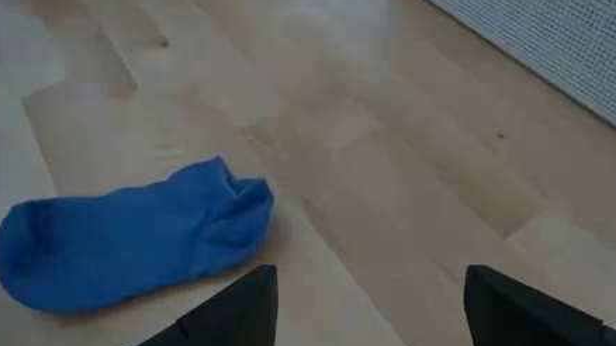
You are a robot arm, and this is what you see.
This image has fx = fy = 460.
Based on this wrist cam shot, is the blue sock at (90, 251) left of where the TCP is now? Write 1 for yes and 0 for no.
1
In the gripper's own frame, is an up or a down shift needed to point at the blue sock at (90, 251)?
Down.
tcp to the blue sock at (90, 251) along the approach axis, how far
Roughly 15.5 cm.
